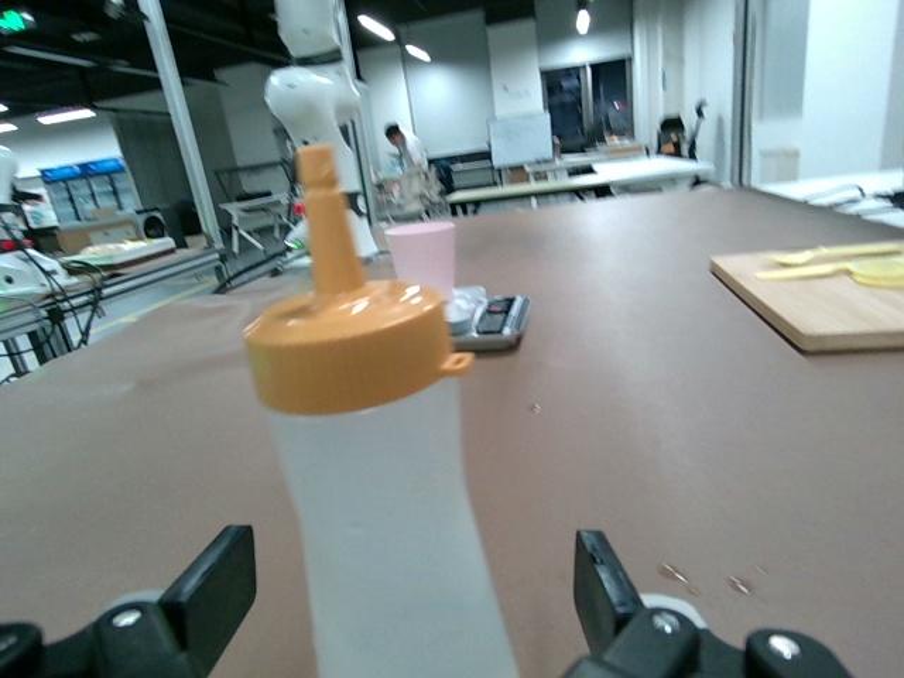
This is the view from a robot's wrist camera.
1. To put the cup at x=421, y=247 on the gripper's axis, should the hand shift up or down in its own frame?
Move up.
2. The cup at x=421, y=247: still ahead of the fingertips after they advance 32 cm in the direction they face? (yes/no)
yes
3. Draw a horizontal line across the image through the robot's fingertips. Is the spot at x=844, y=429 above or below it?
The spot at x=844, y=429 appears above the robot's fingertips in the image.
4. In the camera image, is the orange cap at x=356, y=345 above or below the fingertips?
The orange cap at x=356, y=345 appears above the fingertips in the camera image.
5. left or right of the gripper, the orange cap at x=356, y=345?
The answer is left.
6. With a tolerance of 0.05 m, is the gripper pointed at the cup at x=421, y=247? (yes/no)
no
